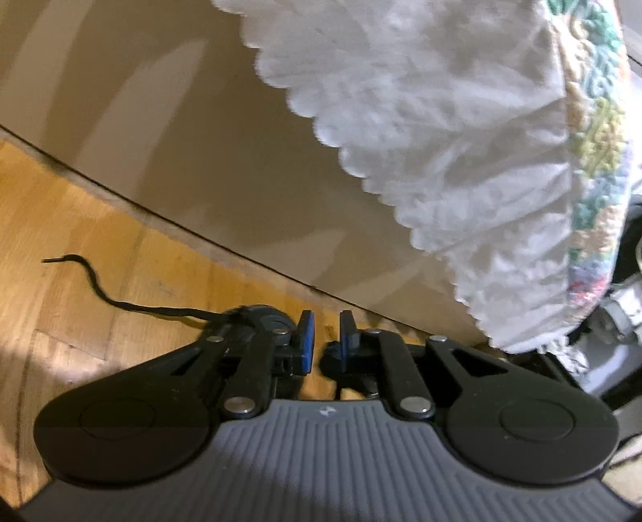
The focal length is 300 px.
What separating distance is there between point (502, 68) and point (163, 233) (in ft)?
1.19

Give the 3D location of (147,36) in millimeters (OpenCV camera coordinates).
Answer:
(-130, -154, 148)

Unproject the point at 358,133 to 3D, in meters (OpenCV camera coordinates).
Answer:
(0.026, -0.088, 0.216)

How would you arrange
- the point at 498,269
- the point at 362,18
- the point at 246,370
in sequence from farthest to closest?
the point at 498,269 > the point at 362,18 > the point at 246,370

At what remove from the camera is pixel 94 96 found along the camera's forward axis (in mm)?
171

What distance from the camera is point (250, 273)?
0.37m

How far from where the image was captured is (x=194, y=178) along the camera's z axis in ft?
0.87

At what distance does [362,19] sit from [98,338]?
0.31m

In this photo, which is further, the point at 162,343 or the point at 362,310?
the point at 362,310

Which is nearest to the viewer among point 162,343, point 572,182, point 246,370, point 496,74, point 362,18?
point 246,370

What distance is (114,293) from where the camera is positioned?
22.4 centimetres

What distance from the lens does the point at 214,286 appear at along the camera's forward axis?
32.0 centimetres

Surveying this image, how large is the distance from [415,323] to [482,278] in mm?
264

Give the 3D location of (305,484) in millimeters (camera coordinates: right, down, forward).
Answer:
(-3, 36, 35)

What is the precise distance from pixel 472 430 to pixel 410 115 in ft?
0.70

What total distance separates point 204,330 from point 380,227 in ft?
0.75

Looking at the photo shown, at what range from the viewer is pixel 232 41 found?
16.8 centimetres

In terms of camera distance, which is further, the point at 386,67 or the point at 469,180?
the point at 469,180

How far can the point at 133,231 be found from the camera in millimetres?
267

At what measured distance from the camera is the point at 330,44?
0.502 ft

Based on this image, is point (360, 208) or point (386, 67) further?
point (360, 208)

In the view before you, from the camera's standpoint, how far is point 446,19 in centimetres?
14.5

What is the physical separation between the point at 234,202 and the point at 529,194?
0.33 metres
